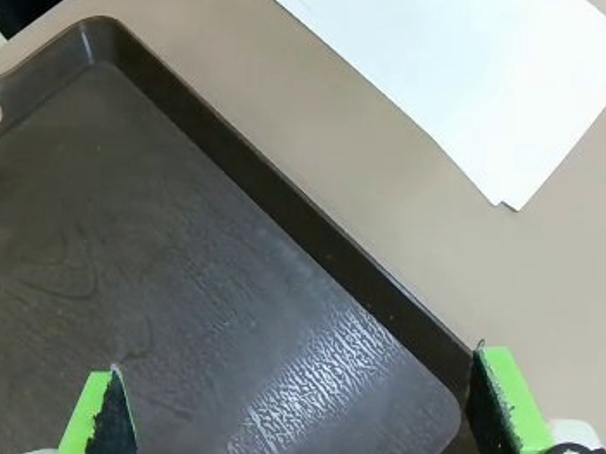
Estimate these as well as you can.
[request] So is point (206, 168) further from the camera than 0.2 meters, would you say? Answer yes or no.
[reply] yes
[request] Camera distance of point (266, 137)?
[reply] 0.416 meters
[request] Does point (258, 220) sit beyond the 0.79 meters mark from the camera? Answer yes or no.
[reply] no
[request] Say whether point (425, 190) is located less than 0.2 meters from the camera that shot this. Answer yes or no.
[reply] no
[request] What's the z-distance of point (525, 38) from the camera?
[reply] 0.462 meters
